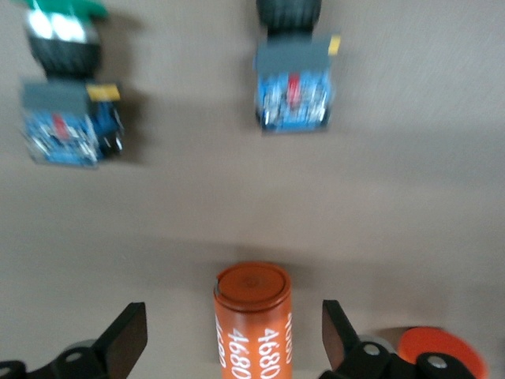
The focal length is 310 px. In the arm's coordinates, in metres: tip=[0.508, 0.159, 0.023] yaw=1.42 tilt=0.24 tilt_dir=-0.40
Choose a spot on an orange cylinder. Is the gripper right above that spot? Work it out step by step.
Orange cylinder: at (253, 290)
Spot straight below the gripper: (235, 308)
Offset right in the picture ≈ 0.009 m
Offset up in the picture ≈ 0.008 m
Picture right, in the arm's axes = (cos(yaw), sin(yaw)) = (cos(1.42), sin(1.42)) = (0.150, 0.989)
Picture up, in the arm's axes = (-sin(yaw), cos(yaw)) = (-0.989, 0.150)
Move = offset right * picture right + offset up * picture up = 0.009 * (0.150, 0.989) + 0.008 * (-0.989, 0.150) = (-0.007, 0.010) m
Goal = tip + move = (0.508, 0.159) + (-0.007, 0.010) = (0.501, 0.169) m
Distance to move = sqrt((-0.007)^2 + 0.010^2) = 0.012 m
Lined up (within 0.02 m)? 0.012 < 0.02, so yes
